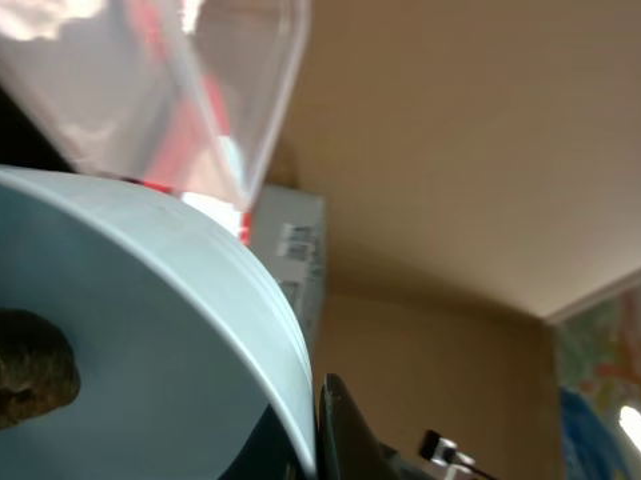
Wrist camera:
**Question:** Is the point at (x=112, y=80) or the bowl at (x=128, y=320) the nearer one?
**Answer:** Closer: the bowl at (x=128, y=320)

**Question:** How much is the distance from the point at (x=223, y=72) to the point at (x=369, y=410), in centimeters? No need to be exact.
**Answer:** Around 108 cm.

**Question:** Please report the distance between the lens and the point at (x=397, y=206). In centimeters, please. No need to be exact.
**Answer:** That's 83 cm.

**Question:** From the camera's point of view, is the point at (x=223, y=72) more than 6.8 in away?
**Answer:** yes

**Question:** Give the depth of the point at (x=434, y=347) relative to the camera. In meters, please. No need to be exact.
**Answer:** Maybe 1.26 m.

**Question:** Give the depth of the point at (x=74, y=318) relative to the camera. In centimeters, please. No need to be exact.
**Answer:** I'd say 13 cm.

